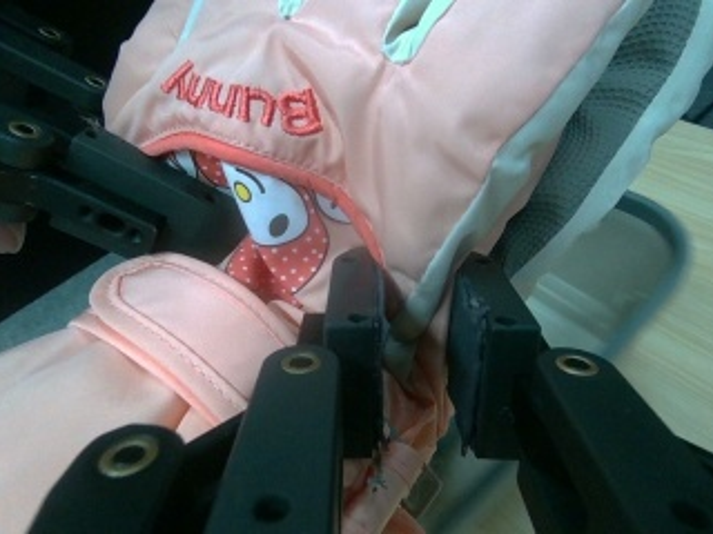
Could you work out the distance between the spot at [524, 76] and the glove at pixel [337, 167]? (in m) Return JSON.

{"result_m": 0.038}

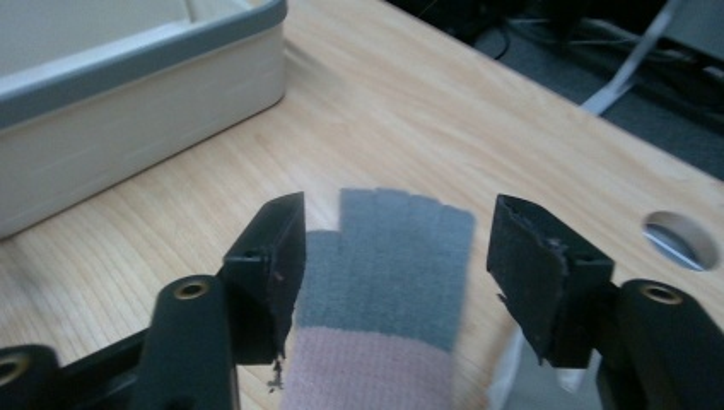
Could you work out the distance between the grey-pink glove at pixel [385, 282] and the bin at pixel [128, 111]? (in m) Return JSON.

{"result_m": 0.188}

